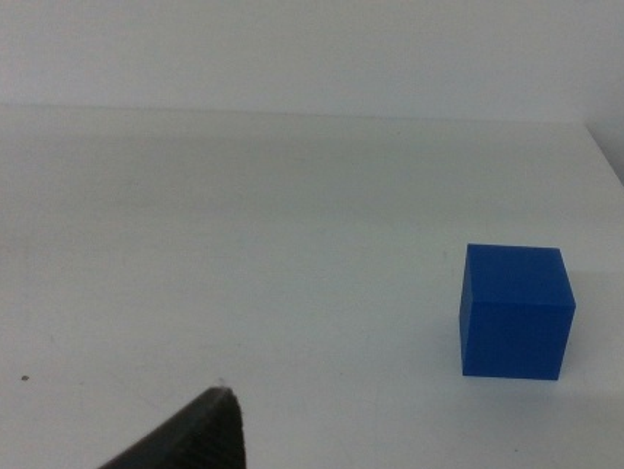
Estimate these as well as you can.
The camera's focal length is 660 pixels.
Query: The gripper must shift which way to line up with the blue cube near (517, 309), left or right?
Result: right
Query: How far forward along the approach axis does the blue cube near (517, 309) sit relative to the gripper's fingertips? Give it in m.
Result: 0.180
